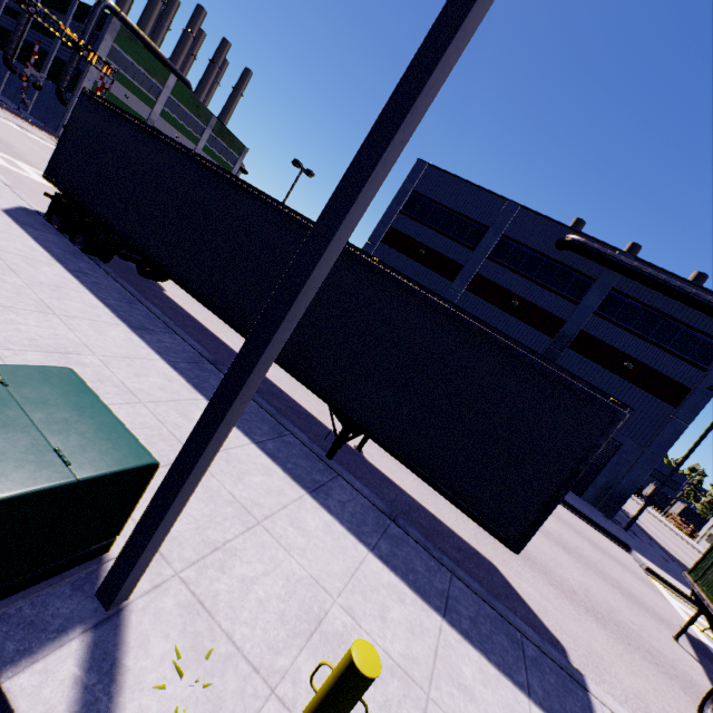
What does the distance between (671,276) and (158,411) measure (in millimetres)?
29182

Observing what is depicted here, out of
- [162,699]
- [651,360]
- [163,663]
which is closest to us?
[162,699]

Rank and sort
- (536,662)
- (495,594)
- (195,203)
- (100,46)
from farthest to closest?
1. (100,46)
2. (195,203)
3. (495,594)
4. (536,662)

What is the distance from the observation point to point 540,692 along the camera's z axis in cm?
461

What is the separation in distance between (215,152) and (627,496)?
70.1 metres

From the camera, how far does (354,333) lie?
683 centimetres

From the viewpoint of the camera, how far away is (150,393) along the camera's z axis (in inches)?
218

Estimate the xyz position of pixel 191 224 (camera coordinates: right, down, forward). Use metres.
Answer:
(-3.91, -3.12, 8.43)

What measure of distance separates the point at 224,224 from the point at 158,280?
5309 millimetres

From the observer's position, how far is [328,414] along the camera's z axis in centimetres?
1023

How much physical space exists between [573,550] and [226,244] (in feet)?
47.8

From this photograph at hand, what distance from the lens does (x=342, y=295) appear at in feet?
22.9

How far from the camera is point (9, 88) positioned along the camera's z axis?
1873 inches

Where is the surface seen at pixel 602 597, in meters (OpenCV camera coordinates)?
(6.78, 6.66, 9.84)

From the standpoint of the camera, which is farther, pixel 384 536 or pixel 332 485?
pixel 332 485

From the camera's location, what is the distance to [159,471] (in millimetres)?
4207

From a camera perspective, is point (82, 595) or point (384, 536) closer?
point (82, 595)

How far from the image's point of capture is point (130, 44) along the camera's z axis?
1716 inches

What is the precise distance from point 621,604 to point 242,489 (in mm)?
11918

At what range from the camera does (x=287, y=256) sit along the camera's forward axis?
746 cm

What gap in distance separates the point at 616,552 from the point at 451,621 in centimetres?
1638

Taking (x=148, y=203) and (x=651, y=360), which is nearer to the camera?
(x=148, y=203)

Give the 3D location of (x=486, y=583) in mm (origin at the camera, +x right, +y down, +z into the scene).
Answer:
(2503, 4372, 6875)
